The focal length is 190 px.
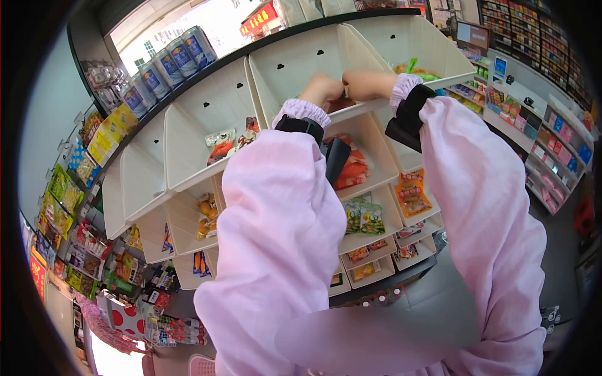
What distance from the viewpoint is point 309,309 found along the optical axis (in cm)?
13.2

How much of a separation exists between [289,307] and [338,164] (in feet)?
0.56

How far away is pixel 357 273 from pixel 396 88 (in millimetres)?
897

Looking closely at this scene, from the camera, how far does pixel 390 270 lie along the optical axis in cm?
82.7

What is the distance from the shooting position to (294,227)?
0.13 meters

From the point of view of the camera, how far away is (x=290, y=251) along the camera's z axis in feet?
0.43

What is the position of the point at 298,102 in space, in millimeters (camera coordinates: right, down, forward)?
(-17, -95, 209)

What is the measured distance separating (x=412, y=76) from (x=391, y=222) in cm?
47.2

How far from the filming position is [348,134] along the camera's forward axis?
23.68 inches

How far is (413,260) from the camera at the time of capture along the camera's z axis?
84.2cm

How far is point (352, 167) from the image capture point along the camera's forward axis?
47.9cm

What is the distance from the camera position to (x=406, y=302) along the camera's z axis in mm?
1057

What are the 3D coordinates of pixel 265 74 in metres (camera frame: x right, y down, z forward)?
(-0.119, -0.278, 0.421)

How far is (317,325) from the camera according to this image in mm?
132

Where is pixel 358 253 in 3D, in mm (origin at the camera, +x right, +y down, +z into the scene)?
(186, 283, 740)
